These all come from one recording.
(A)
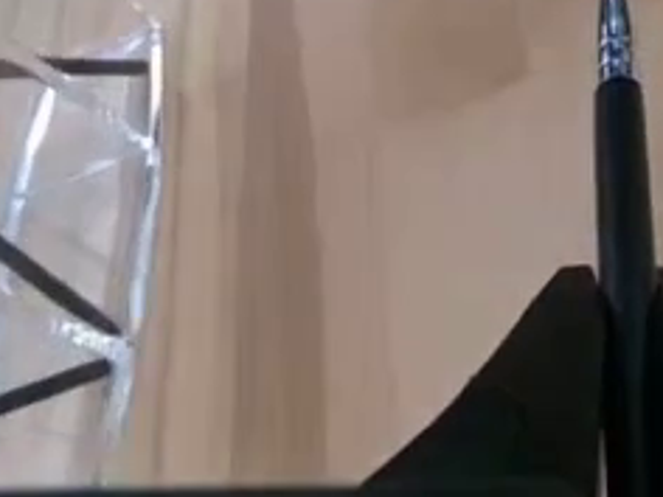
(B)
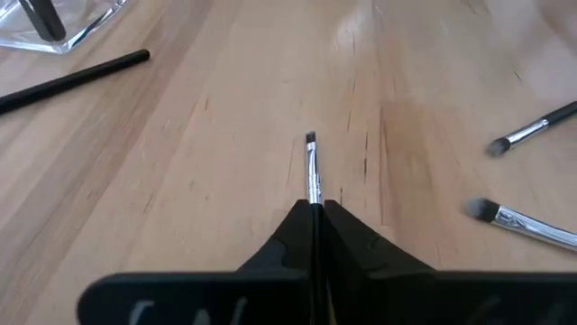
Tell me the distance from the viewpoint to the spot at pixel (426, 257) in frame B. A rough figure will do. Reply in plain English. From the lens, the spot at pixel (426, 257) in frame B is about 110 mm away.
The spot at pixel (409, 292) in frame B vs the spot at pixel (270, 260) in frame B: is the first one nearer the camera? yes
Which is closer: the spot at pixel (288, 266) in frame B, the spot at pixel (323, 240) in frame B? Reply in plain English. In the comparison between the spot at pixel (288, 266) in frame B and the spot at pixel (323, 240) in frame B, the closer to the camera is the spot at pixel (288, 266) in frame B.
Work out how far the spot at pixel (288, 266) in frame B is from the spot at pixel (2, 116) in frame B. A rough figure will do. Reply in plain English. The distance of the spot at pixel (288, 266) in frame B from the spot at pixel (2, 116) in frame B is about 175 mm.
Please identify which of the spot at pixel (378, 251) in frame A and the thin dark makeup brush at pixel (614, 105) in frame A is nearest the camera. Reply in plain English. In the depth comparison of the spot at pixel (378, 251) in frame A and the thin dark makeup brush at pixel (614, 105) in frame A, the closer one is the thin dark makeup brush at pixel (614, 105) in frame A.
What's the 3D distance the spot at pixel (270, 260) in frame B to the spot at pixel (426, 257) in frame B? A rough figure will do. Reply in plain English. Taking depth into account, the spot at pixel (270, 260) in frame B and the spot at pixel (426, 257) in frame B are 74 mm apart.
